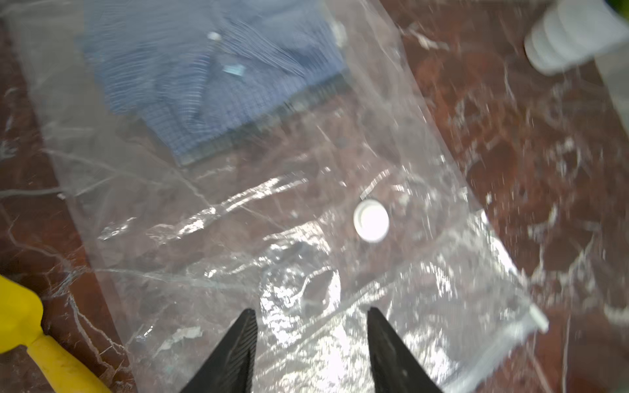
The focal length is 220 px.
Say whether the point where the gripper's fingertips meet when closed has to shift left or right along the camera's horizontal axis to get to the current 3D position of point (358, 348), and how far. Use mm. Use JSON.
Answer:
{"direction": "right", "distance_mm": 58}

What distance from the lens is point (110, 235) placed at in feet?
0.861

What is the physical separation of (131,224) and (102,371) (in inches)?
5.80

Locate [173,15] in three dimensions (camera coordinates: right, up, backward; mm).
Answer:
(-178, 214, -279)

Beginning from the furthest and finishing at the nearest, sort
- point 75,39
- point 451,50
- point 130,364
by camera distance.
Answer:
point 451,50, point 75,39, point 130,364

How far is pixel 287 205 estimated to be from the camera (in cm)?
30.5

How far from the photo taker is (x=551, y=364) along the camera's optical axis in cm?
32.7

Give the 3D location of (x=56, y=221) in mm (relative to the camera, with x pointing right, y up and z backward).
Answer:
(-300, -30, -256)

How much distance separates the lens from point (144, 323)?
0.250 meters

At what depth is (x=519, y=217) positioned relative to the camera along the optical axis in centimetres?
37.1

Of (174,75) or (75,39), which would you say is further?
(75,39)

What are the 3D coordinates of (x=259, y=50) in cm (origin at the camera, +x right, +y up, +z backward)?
(-7.1, 17.7, -28.8)

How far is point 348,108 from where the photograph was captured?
35.2 centimetres

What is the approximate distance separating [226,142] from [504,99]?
51.0 centimetres

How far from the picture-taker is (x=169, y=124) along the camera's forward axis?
28.3 centimetres

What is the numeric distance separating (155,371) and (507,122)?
0.640 m

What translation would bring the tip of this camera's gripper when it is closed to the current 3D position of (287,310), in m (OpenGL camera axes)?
(-0.033, -0.086, -0.181)

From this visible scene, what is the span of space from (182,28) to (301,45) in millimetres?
152

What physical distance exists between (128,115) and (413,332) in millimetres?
470

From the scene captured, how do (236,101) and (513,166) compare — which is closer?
(236,101)

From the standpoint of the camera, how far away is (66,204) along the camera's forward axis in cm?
26.1

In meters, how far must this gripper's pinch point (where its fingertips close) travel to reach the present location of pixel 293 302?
0.202

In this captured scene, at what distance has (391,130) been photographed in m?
0.359

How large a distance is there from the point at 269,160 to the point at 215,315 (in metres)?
0.195

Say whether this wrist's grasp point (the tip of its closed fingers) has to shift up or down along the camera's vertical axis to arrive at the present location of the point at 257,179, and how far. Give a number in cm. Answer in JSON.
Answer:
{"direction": "up", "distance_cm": 7.0}

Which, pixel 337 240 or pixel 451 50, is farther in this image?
pixel 451 50

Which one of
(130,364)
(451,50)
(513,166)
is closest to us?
(130,364)
